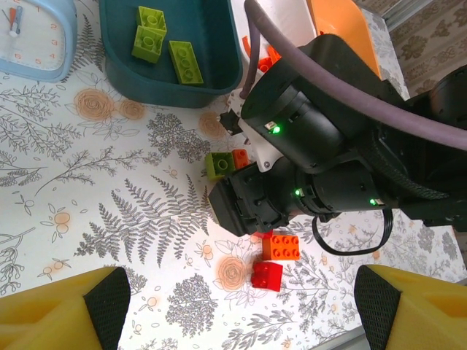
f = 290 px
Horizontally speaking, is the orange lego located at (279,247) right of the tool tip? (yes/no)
Yes
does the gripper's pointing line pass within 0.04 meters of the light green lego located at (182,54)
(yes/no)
No
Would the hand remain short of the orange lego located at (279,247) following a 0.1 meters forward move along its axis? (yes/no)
Yes
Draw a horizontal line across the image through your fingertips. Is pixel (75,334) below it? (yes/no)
Yes.
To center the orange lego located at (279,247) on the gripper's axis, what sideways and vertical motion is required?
0.05 meters to the right, 0.17 meters down.
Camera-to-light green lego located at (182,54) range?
0.38 meters.
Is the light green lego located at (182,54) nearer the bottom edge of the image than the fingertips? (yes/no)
No.
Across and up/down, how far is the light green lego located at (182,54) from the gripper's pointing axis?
0.08 meters to the left, 0.05 meters up.
